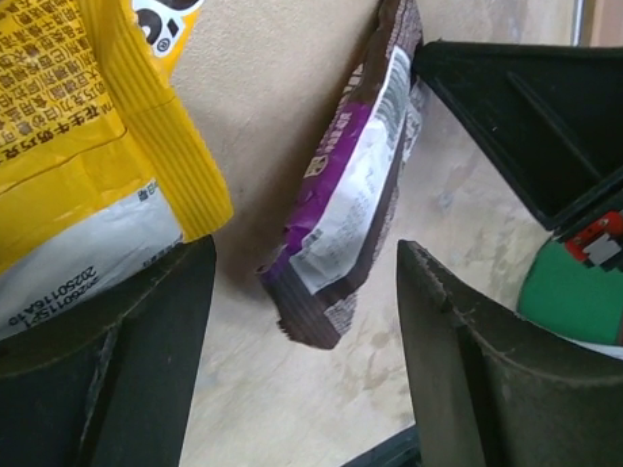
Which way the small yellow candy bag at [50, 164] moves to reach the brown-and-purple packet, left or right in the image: right.
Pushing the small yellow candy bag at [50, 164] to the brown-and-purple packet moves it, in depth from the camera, farther
